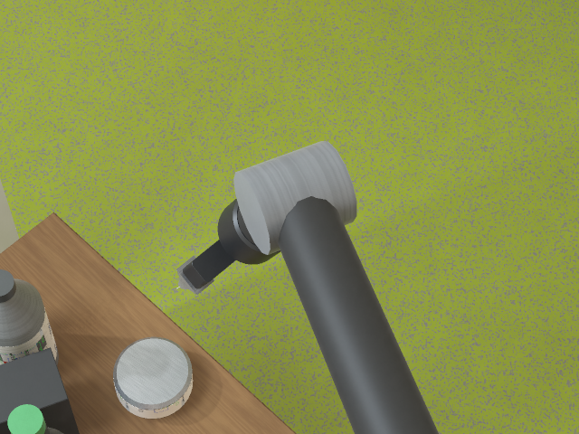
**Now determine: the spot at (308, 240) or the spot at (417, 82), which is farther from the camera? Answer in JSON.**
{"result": "spot at (417, 82)"}

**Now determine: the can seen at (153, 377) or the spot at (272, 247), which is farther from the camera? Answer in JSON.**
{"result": "can seen at (153, 377)"}

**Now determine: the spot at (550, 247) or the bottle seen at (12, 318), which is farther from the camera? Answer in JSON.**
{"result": "spot at (550, 247)"}

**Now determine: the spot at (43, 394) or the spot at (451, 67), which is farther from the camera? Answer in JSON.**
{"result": "spot at (451, 67)"}

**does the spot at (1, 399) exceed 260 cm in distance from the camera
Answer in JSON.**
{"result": false}

